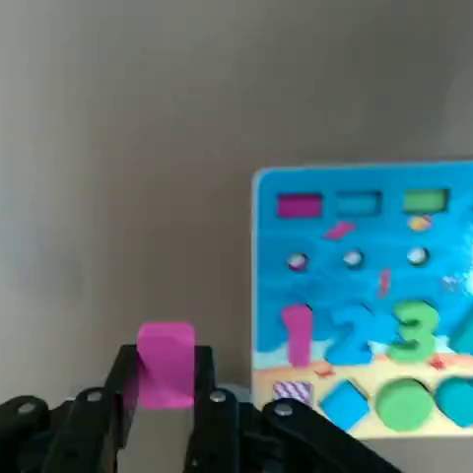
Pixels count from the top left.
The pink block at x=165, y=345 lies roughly 14 mm from the fingertips.
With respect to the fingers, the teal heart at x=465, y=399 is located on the right.
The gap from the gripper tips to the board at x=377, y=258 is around 144 mm.
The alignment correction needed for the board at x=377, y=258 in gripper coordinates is 119 mm right and 32 mm up.
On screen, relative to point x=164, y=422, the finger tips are higher.
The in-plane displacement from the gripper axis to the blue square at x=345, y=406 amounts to 107 mm right and 65 mm down.
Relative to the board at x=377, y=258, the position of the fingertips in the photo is lower.
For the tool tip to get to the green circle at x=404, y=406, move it 145 mm right, 65 mm down and 81 mm forward.
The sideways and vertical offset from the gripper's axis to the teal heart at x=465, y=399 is 183 mm right and 60 mm down.
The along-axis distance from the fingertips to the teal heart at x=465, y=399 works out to 80 mm.
